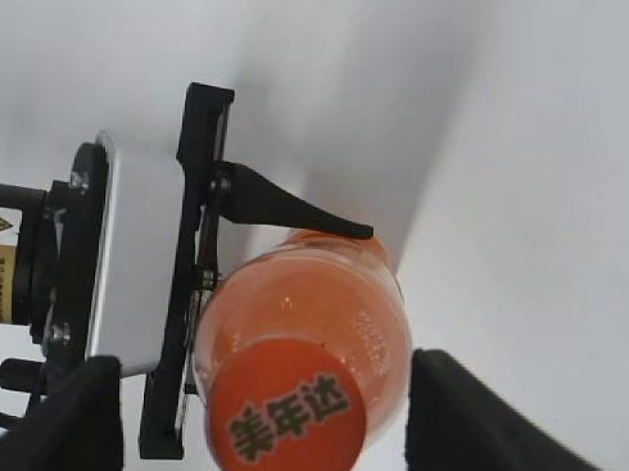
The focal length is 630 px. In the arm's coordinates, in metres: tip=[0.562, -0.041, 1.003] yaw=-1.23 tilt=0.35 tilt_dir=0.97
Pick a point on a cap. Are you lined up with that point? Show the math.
Cap: at (286, 442)
Going straight down, the gripper lands at: (266, 400)
Error right in the picture ≈ 0.006 m
Error up in the picture ≈ -0.004 m
Picture right, in the arm's axes = (cos(yaw), sin(yaw)) = (cos(-1.23), sin(-1.23)) = (0.334, -0.942)
Picture up, in the arm's axes = (-sin(yaw), cos(yaw)) = (0.942, 0.334)
Move = error right × picture right + error up × picture up = 0.006 × (0.334, -0.942) + (-0.004) × (0.942, 0.334) = (-0.002, -0.007) m
Goal = tip + move = (0.562, -0.041) + (-0.002, -0.007) = (0.560, -0.048) m
Length of the move = √((-0.002)² + (-0.007)²) = 0.007 m
Lined up (within 0.02 m)? 0.007 < 0.02, so yes
